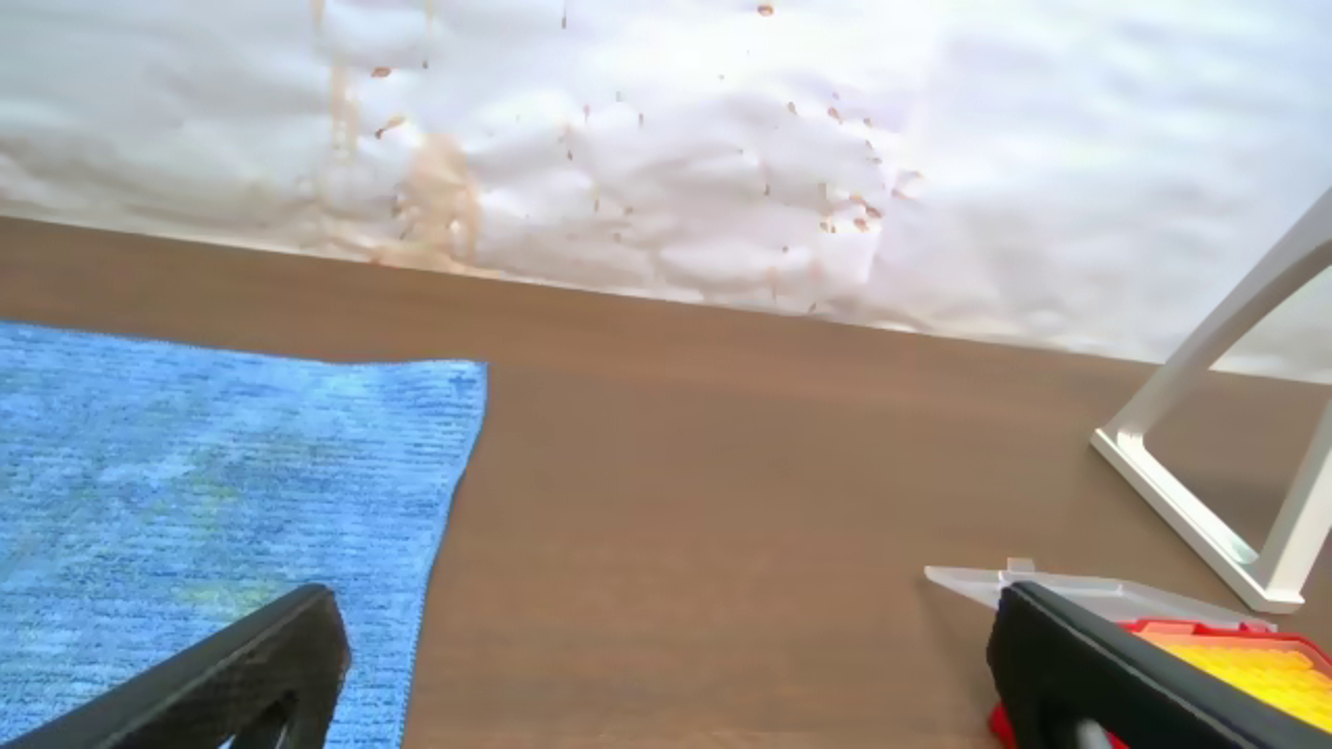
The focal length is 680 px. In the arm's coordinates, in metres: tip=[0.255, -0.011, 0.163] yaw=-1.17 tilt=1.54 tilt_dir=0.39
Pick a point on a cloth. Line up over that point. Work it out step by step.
Cloth: at (198, 510)
Going straight down, the gripper lands: below the picture
Error right in the picture ≈ -0.202 m
Error up in the picture ≈ 0.169 m
Picture right, in the arm's axes = (cos(yaw), sin(yaw)) = (cos(-1.17), sin(-1.17)) = (0.390, -0.921)
Picture up, in the arm's axes = (-sin(yaw), cos(yaw)) = (0.921, 0.390)
Move = error right · picture right + error up · picture up = -0.202 · (0.390, -0.921) + 0.169 · (0.921, 0.390) = (0.077, 0.252) m
New position = tip + move = (0.255, -0.011) + (0.077, 0.252) = (0.332, 0.241) m
Distance to move = √(0.077² + 0.252²) = 0.264 m
Already lined up (within 0.02 m)? 0.264 ≥ 0.02, so no
